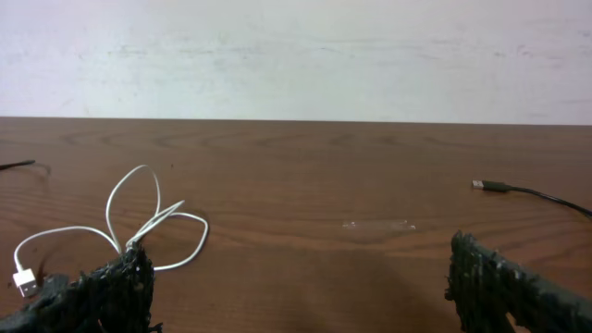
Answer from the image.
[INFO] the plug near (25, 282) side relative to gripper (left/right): Left.
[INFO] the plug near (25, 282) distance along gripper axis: 134 mm.
